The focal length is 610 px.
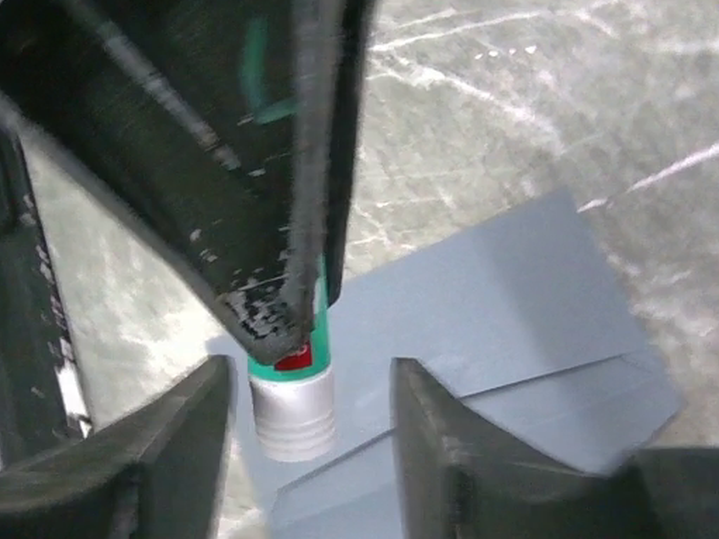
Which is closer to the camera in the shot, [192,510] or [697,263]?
[192,510]

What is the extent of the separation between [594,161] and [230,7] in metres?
0.286

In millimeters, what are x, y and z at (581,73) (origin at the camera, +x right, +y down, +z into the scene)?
(127, -112, 357)

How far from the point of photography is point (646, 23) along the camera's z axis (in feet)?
1.177

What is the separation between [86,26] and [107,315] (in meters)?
0.299

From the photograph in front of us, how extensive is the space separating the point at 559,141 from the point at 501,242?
6.7cm

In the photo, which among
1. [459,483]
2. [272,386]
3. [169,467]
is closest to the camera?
[459,483]

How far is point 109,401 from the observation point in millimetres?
355

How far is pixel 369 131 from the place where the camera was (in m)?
0.370

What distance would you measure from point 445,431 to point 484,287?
9.72 inches

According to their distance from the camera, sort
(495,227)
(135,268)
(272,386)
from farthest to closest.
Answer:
(135,268) > (495,227) > (272,386)

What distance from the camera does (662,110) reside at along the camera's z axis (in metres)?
0.345

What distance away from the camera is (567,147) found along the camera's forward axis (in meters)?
0.348

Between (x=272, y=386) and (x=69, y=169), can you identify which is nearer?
(x=69, y=169)

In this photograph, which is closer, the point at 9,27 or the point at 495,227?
the point at 9,27

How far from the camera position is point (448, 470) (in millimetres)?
80

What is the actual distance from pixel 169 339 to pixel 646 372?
263 mm

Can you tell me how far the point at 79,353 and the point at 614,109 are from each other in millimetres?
345

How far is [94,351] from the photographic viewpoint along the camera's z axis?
0.364m

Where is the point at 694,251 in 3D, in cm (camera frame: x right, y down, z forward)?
(17.4, -0.9, 32.3)

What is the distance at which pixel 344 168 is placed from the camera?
0.137m

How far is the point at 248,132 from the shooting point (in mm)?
108

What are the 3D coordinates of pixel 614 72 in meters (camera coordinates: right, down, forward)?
(0.144, -0.111, 0.354)
